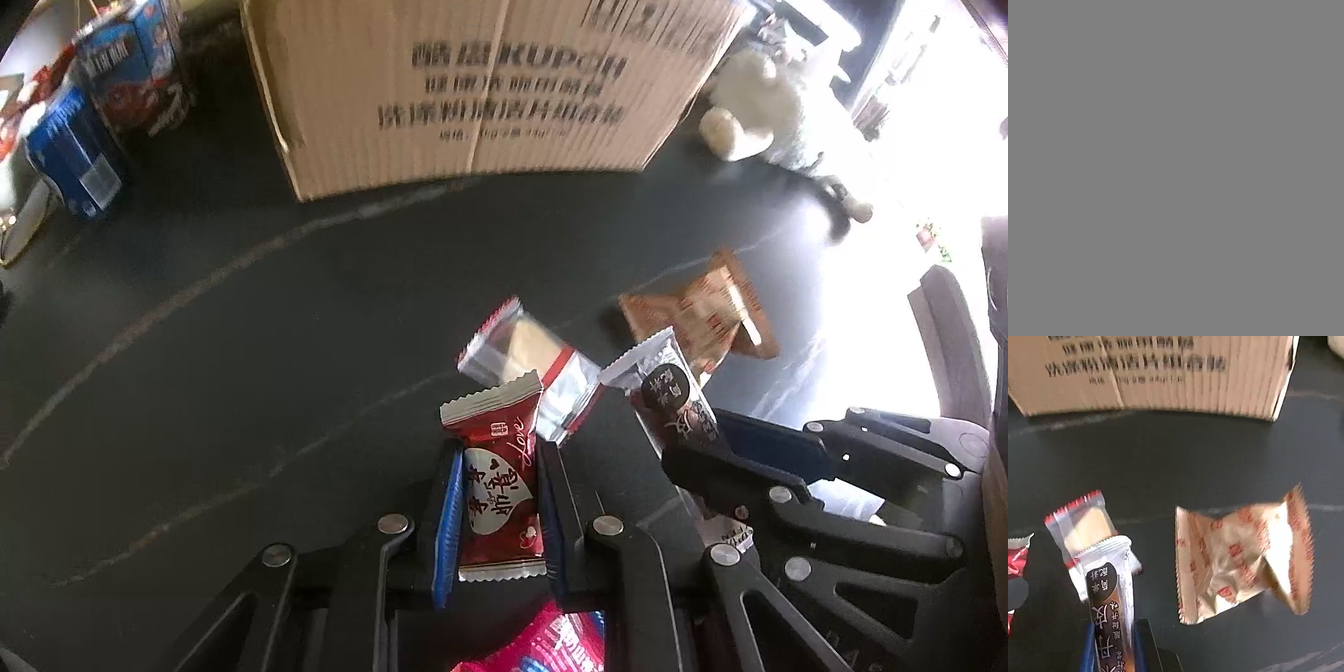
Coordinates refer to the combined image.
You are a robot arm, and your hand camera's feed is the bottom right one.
<question>Which one is closer to the lens, the orange-printed wrapper at (1242,557) or the long brown-and-white snack bar at (1115,639), in this image?</question>
<answer>long brown-and-white snack bar</answer>
<question>Which one is closer to the lens, pixel (1180,402) or the dark marbled table at (1292,671), in this image?</question>
<answer>dark marbled table at (1292,671)</answer>
<question>Which one is closer to the lens, pixel (1066,354) or pixel (1229,553), in this image?</question>
<answer>pixel (1229,553)</answer>
<question>Which one is closer to the lens, pixel (1248,574) or pixel (1065,514), in this image?</question>
<answer>pixel (1248,574)</answer>
<question>Not the pixel distance, the real one: how far is pixel (1105,488) from pixel (1066,354) (millimeters)?</question>
<answer>107</answer>
